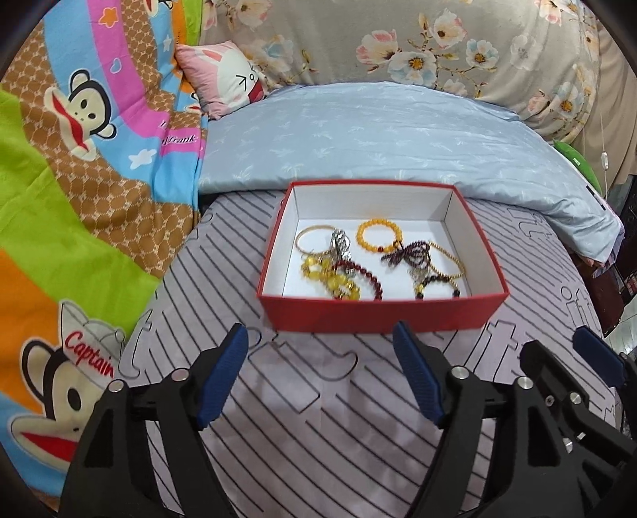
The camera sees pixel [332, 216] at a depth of 35.1cm.
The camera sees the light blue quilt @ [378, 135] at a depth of 49.3cm.
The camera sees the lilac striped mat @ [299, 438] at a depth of 17.0cm.
